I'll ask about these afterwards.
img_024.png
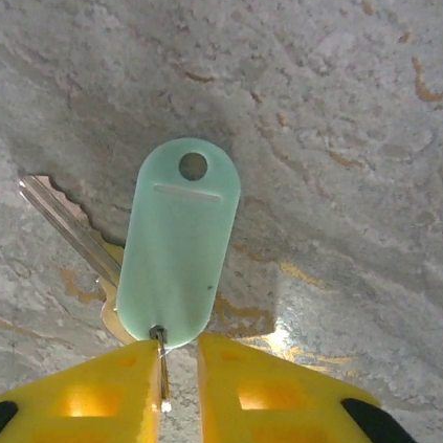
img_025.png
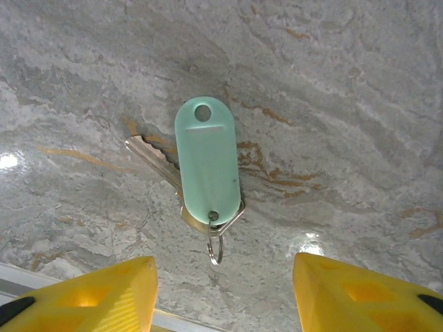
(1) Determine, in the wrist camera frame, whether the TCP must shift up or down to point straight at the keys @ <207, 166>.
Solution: up
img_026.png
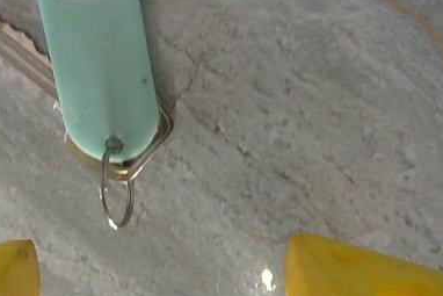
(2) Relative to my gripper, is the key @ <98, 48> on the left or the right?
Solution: left
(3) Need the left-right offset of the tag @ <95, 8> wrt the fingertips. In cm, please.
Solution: 1.4 cm to the left
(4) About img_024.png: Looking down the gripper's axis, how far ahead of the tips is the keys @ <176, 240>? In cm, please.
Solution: about 0.7 cm
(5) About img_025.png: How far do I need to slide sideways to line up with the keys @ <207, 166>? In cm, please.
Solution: 0.7 cm to the left
